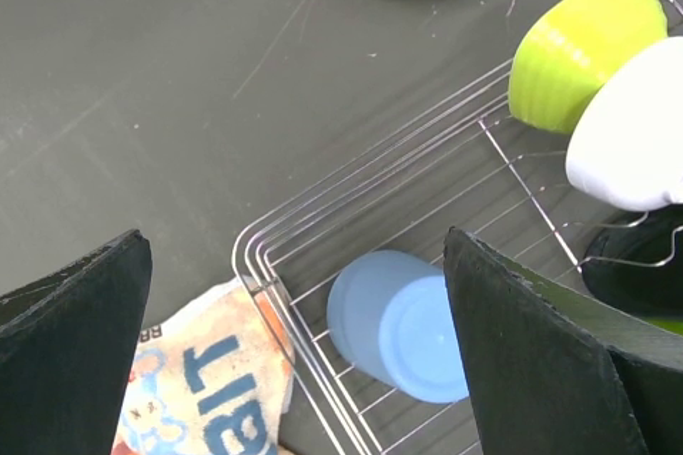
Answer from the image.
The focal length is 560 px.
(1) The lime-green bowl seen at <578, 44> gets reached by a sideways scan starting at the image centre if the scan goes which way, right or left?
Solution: Right
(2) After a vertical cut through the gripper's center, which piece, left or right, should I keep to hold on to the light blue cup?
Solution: Right
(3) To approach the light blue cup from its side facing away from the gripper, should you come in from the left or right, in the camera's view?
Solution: Right
